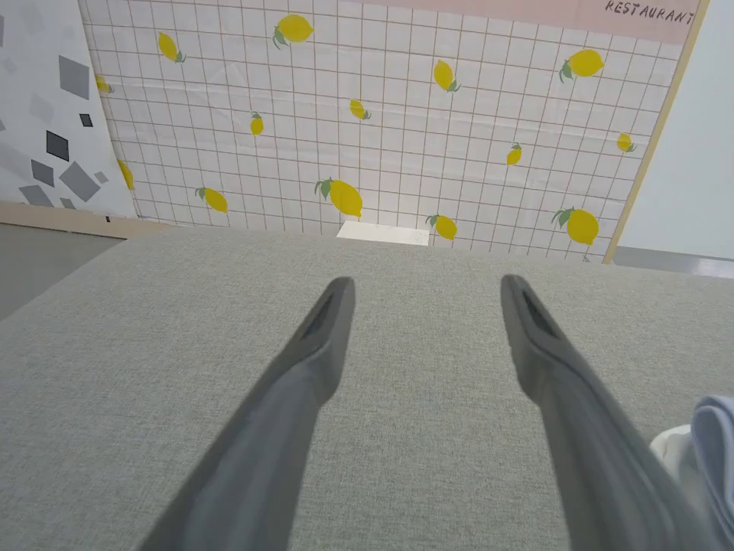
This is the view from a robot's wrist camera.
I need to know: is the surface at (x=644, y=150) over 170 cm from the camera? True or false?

false

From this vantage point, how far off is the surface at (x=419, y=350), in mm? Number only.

275

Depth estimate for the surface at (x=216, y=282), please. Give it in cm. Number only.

35.7

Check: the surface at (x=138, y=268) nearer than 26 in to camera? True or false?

true

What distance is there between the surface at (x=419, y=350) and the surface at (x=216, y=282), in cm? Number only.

19.9

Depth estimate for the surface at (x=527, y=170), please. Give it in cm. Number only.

81.6

